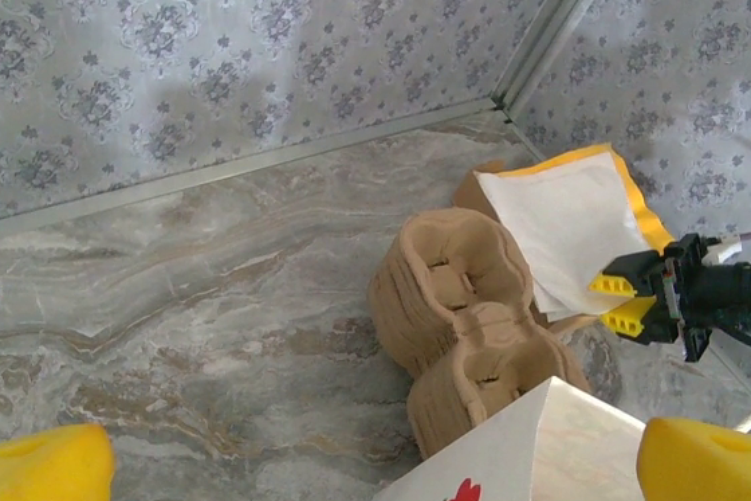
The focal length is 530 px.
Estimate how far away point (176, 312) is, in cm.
47.9
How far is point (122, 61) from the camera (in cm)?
44.2
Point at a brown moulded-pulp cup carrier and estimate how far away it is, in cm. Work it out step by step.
Position in the image: (452, 286)
Edges: (386, 351), (531, 290)
Apparent size = √((531 - 386)² + (351 - 290)²) = 157 px
Physical size ≈ 13.3 cm
Depth = focal length × physical size / apparent size = 530 × 13.3 / 157 = 44.9 cm
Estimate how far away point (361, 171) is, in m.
0.644
